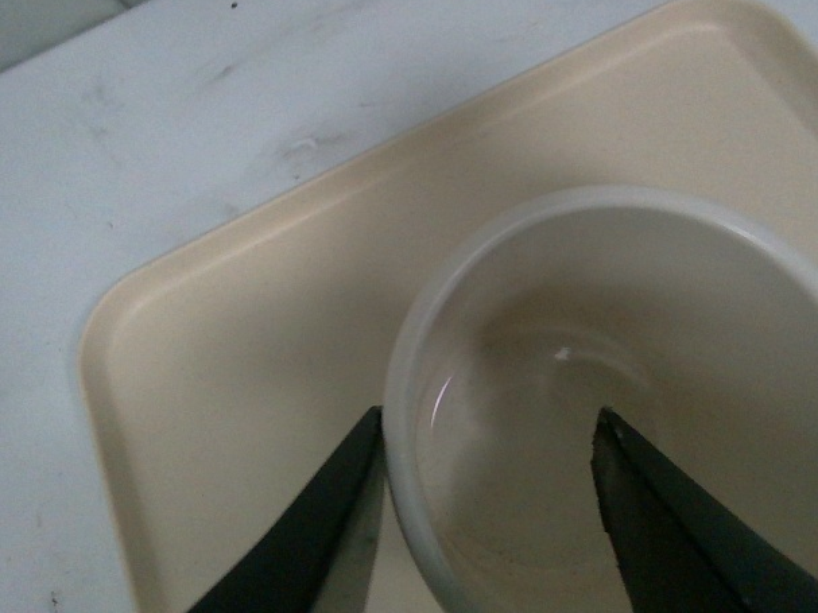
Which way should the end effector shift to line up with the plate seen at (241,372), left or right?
left
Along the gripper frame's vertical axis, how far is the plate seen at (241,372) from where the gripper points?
54 mm down
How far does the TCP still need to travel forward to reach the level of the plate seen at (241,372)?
81 mm
